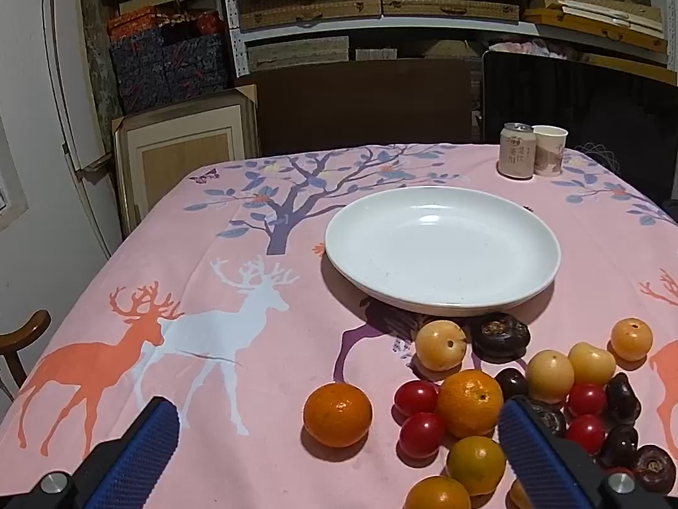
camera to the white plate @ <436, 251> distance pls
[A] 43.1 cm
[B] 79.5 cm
A

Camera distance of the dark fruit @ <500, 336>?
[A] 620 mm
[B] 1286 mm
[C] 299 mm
C

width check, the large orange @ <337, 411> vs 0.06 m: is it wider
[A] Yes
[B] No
B

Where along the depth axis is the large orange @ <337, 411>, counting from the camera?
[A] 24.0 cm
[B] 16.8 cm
A

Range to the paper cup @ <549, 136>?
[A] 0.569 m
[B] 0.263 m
A

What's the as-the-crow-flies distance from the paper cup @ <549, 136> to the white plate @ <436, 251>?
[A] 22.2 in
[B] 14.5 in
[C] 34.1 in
B

